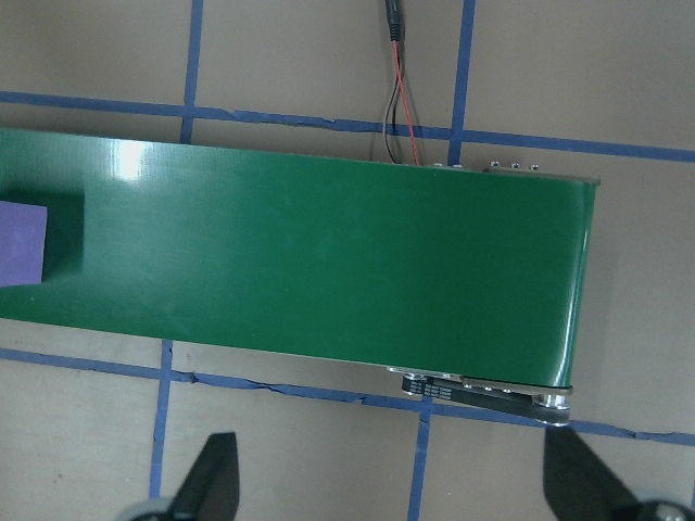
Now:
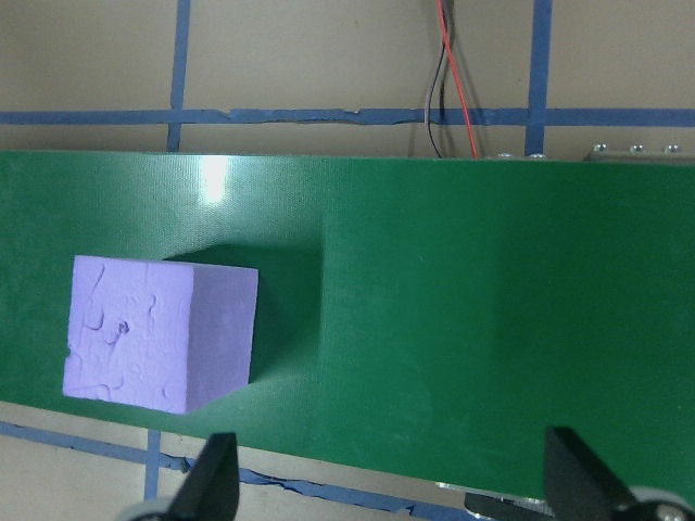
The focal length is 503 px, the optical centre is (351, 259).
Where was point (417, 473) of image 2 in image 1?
[376, 364]
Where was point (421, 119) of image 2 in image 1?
[380, 130]
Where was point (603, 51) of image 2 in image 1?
[500, 94]
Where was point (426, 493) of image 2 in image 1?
[373, 387]
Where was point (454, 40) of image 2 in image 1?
[404, 76]
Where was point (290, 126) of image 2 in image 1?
[282, 127]
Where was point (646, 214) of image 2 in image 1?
[517, 206]
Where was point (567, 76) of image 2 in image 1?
[477, 109]
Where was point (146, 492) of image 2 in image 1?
[159, 401]
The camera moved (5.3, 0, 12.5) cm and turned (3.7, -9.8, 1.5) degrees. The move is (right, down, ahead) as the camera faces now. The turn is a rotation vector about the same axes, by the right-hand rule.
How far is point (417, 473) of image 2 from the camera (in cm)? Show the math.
Match in image 1: (376, 364)
Lens distortion: small
With the camera's turn undone = (376, 364) rotated by (-3.7, 9.8, -1.5) degrees = (468, 400)
Shift in y = 400 - 473 = -73 px
Pixels from centre = 400 - 259 = 141 px
Depth = (focal length × move down - pixels from centre × move ahead) / shift = (503 × 0 - 141 × 12.5) / (-73) = (0 - 1762.5) / (-73) = -1762.5 / (-73) = 24.1 cm
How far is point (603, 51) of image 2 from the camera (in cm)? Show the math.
Match in image 1: (500, 94)
Lens distortion: small
With the camera's turn undone = (500, 94) rotated by (-3.7, 9.8, -1.5) degrees = (591, 114)
Shift in y = 114 - 51 = 63 px
Pixels from centre = 114 - 259 = -145 px
Depth = (focal length × move down - pixels from centre × move ahead) / shift = (503 × 0 - (-145) × 12.5) / 63 = (0 - (-1812.5)) / 63 = 1812.5 / 63 = 28.8 cm
